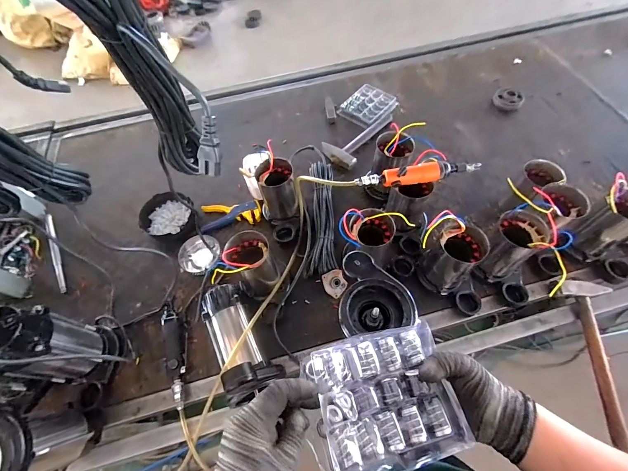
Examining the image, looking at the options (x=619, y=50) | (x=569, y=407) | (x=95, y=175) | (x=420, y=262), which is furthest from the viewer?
(x=569, y=407)

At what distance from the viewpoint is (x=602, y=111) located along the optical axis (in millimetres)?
1010

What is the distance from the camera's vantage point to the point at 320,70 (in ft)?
3.983

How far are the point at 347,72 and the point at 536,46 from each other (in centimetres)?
73.8

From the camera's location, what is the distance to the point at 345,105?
1.047 m

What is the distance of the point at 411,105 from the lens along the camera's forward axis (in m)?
1.112

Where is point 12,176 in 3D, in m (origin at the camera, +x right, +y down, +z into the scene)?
(-0.414, -0.081, 0.416)

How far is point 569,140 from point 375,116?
655mm

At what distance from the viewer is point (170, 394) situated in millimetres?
629

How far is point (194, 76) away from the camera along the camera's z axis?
7.890ft

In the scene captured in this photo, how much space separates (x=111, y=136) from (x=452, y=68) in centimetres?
129.1

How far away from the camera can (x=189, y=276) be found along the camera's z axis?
2.531ft

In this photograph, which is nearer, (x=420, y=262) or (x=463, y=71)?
(x=420, y=262)

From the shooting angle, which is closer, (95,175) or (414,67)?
(95,175)

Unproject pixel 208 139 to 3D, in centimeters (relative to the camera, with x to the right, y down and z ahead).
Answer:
(-11.3, -10.3, 32.4)

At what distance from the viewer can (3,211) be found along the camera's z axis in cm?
49.5

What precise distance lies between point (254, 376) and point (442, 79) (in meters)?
1.203

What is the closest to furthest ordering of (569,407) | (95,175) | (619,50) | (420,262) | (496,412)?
(496,412), (420,262), (95,175), (619,50), (569,407)

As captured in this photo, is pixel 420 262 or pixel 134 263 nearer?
pixel 420 262

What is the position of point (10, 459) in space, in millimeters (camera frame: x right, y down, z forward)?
(-412, 304, 411)

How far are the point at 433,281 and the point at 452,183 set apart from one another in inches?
13.27

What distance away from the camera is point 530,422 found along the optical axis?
34.1 cm
